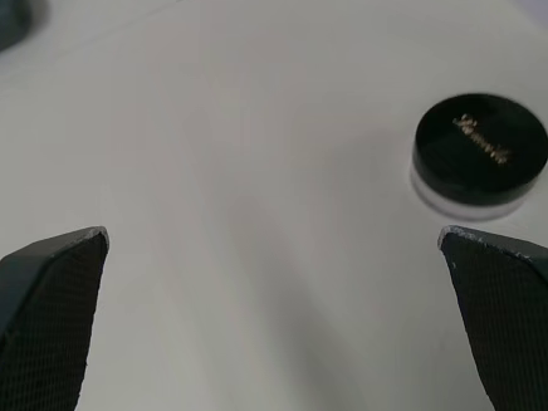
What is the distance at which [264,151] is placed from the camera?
25.4 centimetres

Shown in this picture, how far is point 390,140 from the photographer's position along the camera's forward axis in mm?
245

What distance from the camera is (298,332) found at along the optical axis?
20.3 cm

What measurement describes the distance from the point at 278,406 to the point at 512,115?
0.507 ft

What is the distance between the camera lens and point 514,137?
21.2 cm

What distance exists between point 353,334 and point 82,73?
0.24 meters

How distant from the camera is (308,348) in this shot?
19.8 cm

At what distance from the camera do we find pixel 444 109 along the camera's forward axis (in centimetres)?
22.2

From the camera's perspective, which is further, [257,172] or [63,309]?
[257,172]

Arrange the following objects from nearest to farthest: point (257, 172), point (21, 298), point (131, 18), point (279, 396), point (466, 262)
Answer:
point (21, 298) → point (466, 262) → point (279, 396) → point (257, 172) → point (131, 18)

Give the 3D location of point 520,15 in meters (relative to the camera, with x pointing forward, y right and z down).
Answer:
(0.275, 0.133, -0.102)

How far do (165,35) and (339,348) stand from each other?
23.2 centimetres

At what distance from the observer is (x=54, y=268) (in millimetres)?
71

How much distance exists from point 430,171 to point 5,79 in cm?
29.1

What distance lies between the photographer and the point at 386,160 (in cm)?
23.9

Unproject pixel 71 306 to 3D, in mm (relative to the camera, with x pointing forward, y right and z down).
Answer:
(76, -33, 16)

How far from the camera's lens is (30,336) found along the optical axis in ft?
0.20

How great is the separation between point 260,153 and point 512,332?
0.18 meters

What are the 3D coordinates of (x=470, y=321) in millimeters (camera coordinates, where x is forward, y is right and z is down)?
(94, 36, 21)

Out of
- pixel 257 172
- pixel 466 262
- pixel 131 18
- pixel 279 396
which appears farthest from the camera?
pixel 131 18

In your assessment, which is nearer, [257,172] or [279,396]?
[279,396]

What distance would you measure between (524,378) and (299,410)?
0.12 m

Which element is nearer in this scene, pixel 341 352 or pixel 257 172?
pixel 341 352
